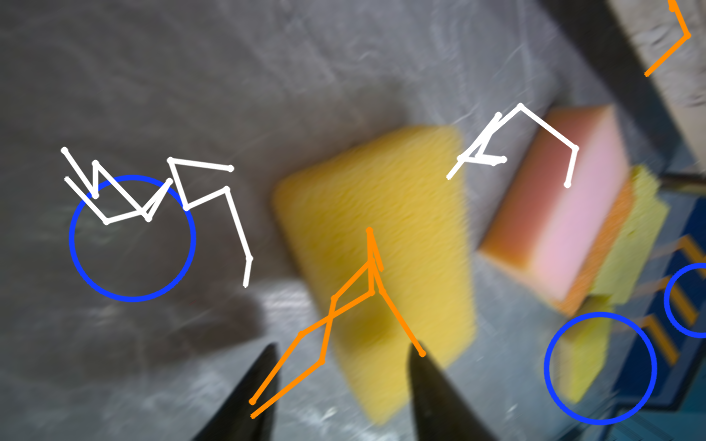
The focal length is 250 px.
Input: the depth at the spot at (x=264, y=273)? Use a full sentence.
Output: Measured from the camera, the spot at (x=264, y=273) is 97 millimeters away.
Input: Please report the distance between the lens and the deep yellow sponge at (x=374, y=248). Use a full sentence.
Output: From the viewpoint of this photo, the deep yellow sponge at (x=374, y=248) is 86 millimeters away.
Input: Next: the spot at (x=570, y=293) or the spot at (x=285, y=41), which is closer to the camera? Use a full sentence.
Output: Weighing the spot at (x=570, y=293) against the spot at (x=285, y=41) for camera distance, the nearer is the spot at (x=285, y=41).
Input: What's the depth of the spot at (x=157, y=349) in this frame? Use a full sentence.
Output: In camera coordinates, the spot at (x=157, y=349) has a depth of 87 millimeters.
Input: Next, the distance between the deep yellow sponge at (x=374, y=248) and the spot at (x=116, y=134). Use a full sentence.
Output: From the deep yellow sponge at (x=374, y=248) to the spot at (x=116, y=134) it is 82 millimeters.
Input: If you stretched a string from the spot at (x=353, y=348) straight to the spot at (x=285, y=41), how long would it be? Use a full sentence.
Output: Taking depth into account, the spot at (x=353, y=348) and the spot at (x=285, y=41) are 104 millimeters apart.
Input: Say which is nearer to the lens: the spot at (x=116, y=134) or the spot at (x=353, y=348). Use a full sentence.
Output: Of the spot at (x=116, y=134) and the spot at (x=353, y=348), the one in front from the camera's view is the spot at (x=116, y=134).
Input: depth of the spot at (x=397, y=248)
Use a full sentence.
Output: The camera's distance to the spot at (x=397, y=248) comes out to 91 millimeters.
